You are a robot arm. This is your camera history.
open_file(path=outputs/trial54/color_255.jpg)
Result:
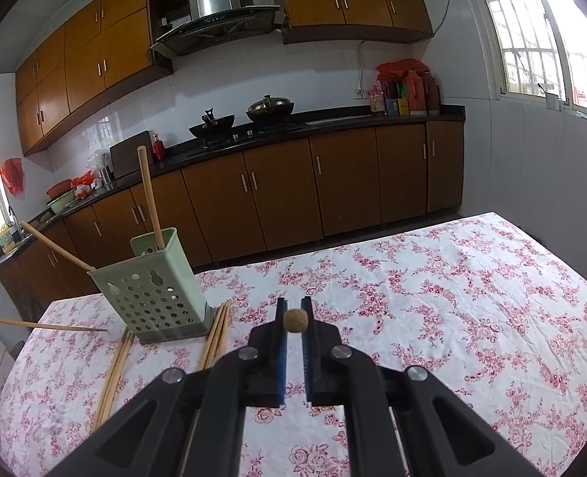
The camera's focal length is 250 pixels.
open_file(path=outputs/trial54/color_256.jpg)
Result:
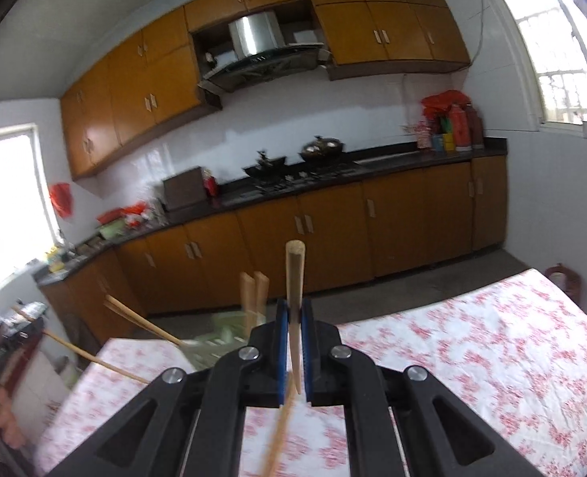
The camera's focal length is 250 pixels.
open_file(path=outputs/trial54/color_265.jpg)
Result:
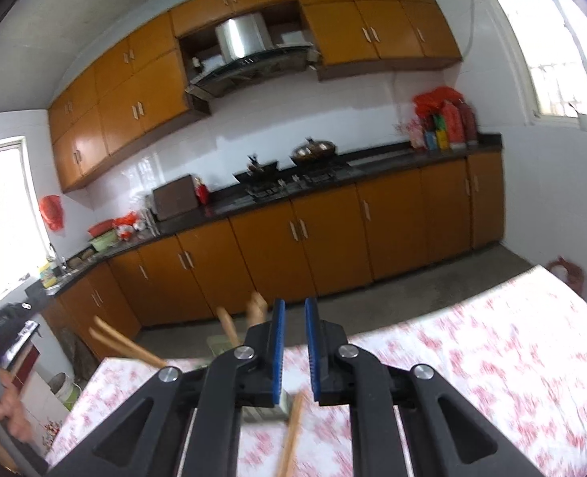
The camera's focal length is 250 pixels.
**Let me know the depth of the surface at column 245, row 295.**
The surface at column 245, row 295 is at a depth of 155 centimetres.

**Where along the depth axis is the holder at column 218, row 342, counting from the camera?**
Relative to the camera, the holder at column 218, row 342 sits at a depth of 30 centimetres.

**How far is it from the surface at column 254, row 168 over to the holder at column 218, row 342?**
distance from the surface at column 254, row 168 to the holder at column 218, row 342 is roughly 123 centimetres

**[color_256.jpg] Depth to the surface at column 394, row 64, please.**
The z-distance from the camera to the surface at column 394, row 64 is 128 centimetres.

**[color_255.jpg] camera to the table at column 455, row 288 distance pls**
The table at column 455, row 288 has a depth from the camera of 29 centimetres.

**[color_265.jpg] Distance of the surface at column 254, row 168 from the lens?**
The distance between the lens and the surface at column 254, row 168 is 139 centimetres.

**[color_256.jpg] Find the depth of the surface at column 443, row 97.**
Relative to the camera, the surface at column 443, row 97 sits at a depth of 140 centimetres.

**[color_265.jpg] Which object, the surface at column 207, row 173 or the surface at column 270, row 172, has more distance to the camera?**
For the surface at column 207, row 173 versus the surface at column 270, row 172, the deeper object is the surface at column 207, row 173.

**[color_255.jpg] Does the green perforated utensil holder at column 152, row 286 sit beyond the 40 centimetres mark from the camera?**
No

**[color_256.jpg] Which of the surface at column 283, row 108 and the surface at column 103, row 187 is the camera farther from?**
Between the surface at column 283, row 108 and the surface at column 103, row 187, the object deeper in the scene is the surface at column 103, row 187.

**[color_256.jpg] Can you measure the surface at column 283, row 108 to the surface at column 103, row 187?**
Straight-line distance, the surface at column 283, row 108 to the surface at column 103, row 187: 200 centimetres.

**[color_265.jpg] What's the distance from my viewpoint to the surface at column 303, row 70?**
By my estimate, the surface at column 303, row 70 is 154 centimetres from the camera.

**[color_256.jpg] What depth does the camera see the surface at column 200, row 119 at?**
The surface at column 200, row 119 sits 174 centimetres from the camera.

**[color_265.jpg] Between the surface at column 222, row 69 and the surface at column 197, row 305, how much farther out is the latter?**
The extra depth of the surface at column 197, row 305 over the surface at column 222, row 69 is 42 centimetres.

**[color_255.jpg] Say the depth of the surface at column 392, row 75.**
The distance between the lens and the surface at column 392, row 75 is 144 centimetres.

